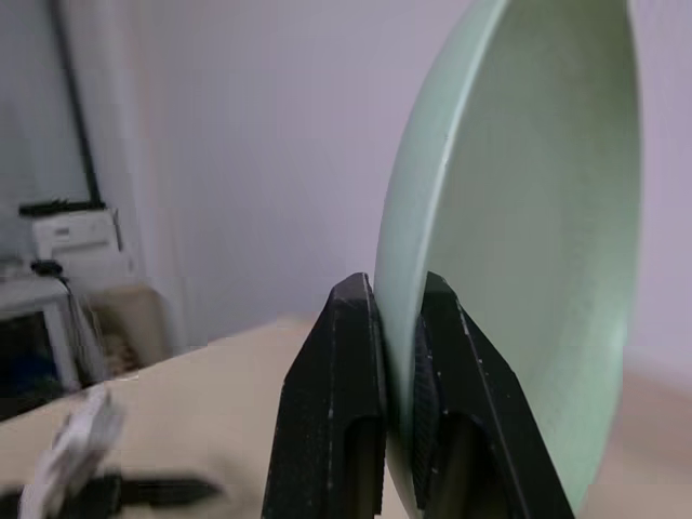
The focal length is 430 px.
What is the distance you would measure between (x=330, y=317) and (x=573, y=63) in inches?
4.87

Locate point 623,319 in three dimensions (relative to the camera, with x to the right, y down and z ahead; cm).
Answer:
(12.2, 2.6, 18.2)

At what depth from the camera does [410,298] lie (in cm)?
6.7

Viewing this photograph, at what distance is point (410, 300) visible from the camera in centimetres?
6.7

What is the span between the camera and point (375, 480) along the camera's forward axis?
0.062 metres

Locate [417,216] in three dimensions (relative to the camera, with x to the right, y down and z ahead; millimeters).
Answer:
(12, -7, 66)

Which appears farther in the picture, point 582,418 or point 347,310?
point 582,418

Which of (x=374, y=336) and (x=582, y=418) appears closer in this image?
(x=374, y=336)

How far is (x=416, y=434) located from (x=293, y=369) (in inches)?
0.84

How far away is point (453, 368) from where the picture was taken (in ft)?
0.203

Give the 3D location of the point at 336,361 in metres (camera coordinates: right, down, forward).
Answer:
(-0.001, 0.015, 0.062)

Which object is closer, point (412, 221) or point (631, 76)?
point (412, 221)

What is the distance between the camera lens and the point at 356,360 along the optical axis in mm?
62

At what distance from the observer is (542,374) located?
0.173m

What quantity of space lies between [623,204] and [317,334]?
0.167m

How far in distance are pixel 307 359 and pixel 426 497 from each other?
0.028 metres

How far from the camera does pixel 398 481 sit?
7.3cm

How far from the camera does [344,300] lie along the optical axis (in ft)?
0.239

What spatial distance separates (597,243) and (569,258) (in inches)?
0.63

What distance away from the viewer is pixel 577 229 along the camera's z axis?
6.85 inches

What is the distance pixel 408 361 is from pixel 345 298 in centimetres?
1.5
